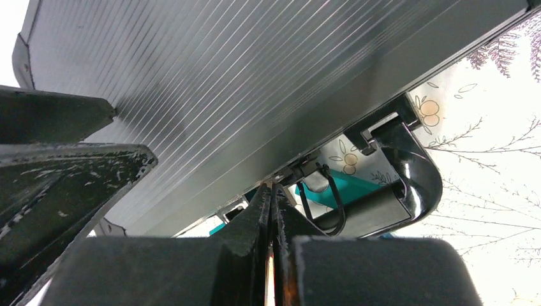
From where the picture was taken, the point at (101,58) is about seven inches away.
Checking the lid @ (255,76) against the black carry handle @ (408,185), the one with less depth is the lid.
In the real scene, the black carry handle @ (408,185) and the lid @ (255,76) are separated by four inches, point to point.
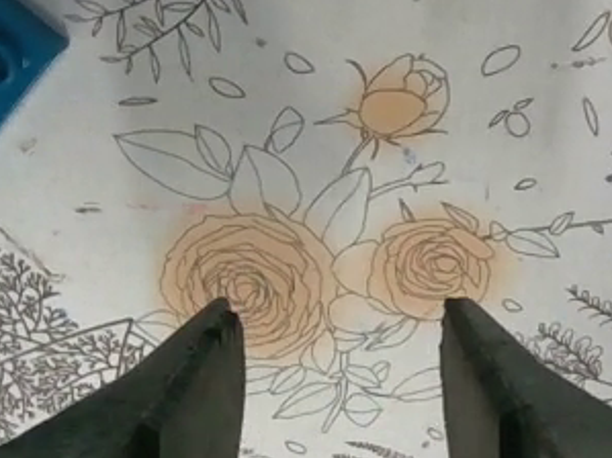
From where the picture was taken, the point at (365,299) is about eight inches away.
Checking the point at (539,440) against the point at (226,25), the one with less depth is the point at (539,440).
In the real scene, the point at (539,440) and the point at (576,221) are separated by four inches, point to point.
